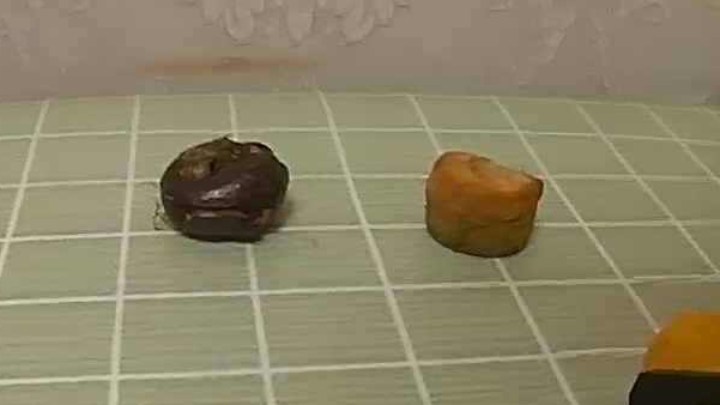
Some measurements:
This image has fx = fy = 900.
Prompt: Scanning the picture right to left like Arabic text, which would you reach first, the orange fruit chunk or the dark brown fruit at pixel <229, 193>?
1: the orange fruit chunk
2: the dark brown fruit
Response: 1

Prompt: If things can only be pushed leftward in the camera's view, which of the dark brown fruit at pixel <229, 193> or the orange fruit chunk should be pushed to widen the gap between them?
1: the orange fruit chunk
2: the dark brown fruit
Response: 2

